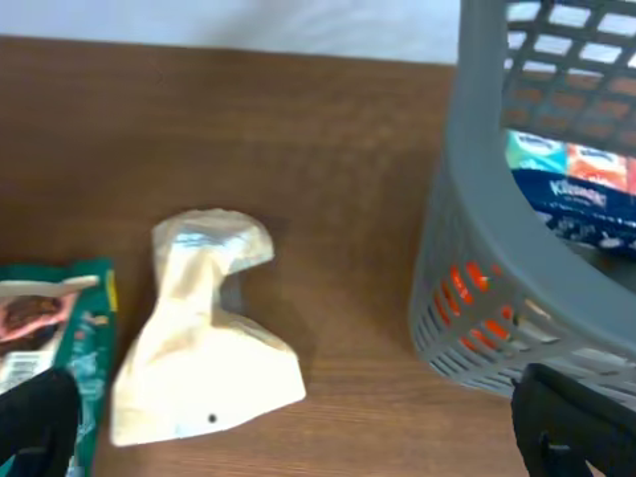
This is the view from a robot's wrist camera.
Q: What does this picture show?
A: A wooden surface with a green printed packet, a crumpled cream-coloured item and a grey plastic basket, seen from between two dark gripper fingers.
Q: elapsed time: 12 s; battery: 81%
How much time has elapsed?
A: 12 seconds
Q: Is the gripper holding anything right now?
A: No, it looks empty.
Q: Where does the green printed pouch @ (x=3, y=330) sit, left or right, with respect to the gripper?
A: left
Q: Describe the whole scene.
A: A brown wooden surface holds a green printed packet on the left and a crumpled cream-coloured item beside it. On the right is a grey plastic basket with holes in its sides and some colourful packages inside. Dark gripper fingers show at the lower left and lower right corners.
